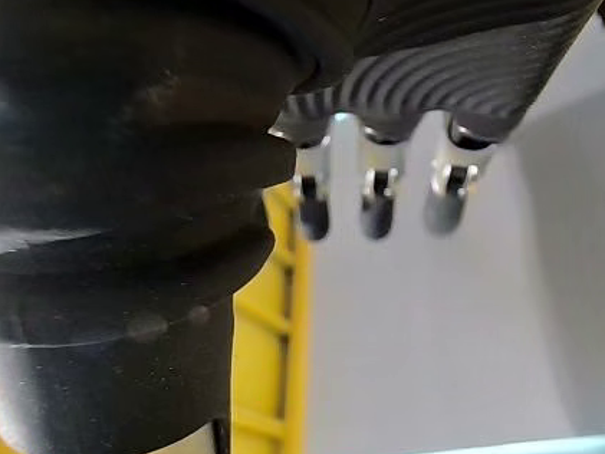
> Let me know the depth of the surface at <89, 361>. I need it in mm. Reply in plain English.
About 60 millimeters from the camera.
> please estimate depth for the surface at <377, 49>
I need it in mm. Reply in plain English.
85 millimeters or so.
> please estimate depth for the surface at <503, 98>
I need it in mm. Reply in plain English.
Its depth is about 108 millimeters.
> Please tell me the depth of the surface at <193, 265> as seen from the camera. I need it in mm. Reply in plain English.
Depth: 62 millimeters.
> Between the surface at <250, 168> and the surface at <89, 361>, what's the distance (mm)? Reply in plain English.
I get 35 millimeters.
